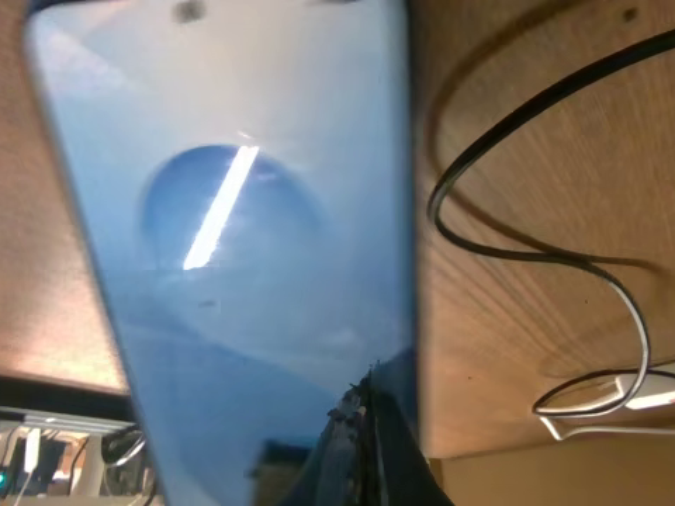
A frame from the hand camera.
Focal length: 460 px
end effector tip to the phone at (227, 107) distance: 9.7cm
